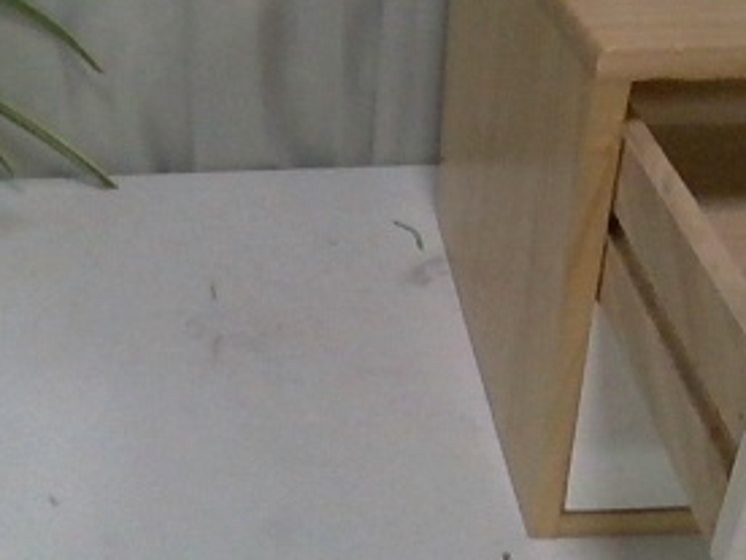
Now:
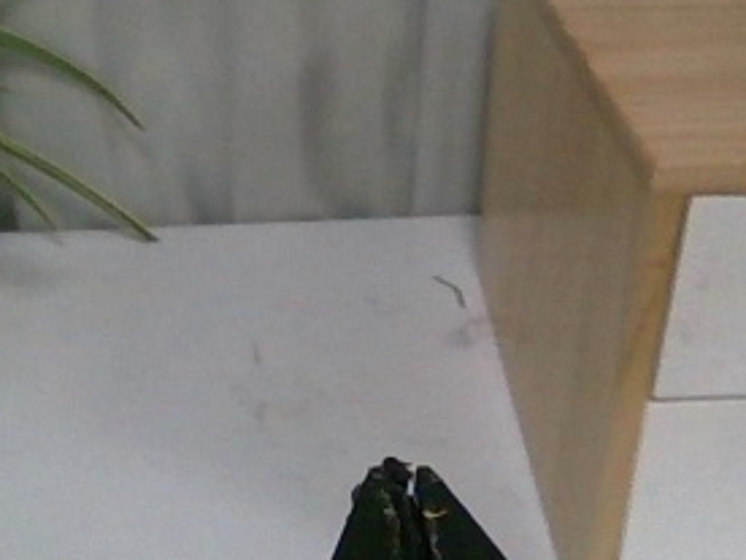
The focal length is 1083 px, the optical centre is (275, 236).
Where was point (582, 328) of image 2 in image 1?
[533, 237]
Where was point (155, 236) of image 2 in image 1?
[114, 183]
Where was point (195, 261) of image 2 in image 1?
[155, 207]
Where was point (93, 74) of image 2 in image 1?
[51, 16]
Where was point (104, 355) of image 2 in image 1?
[60, 294]
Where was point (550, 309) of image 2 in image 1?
[503, 230]
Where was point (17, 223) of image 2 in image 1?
out of view
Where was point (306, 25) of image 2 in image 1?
out of view
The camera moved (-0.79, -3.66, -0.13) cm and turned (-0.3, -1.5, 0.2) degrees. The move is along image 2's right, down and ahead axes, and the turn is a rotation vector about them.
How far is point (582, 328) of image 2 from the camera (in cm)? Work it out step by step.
In image 1: (533, 237)
Lens distortion: small
With the camera's turn undone = (533, 237) rotated by (0.3, 1.5, -0.2) degrees = (563, 230)
Parallax in y = 230 - 328 = -98 px
Pixels from centre = 230 - 236 = -6 px
Depth = (focal length * move down - pixels from centre * move ahead) / parallax = (1083 * (-3.66) - (-6) * (-0.13)) / (-98) = (-3963.78 - 0.78) / (-98) = -3964.56 / (-98) = 40.5 cm
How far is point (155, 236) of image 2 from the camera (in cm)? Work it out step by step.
In image 1: (114, 183)
Lens distortion: small
With the camera's turn undone = (114, 183) rotated by (0.3, 1.5, -0.2) degrees = (143, 178)
Parallax in y = 178 - 236 = -58 px
Pixels from centre = 178 - 236 = -58 px
Depth = (focal length * move down - pixels from centre * move ahead) / parallax = (1083 * (-3.66) - (-58) * (-0.13)) / (-58) = (-3963.78 - 7.54) / (-58) = -3971.32 / (-58) = 68.5 cm
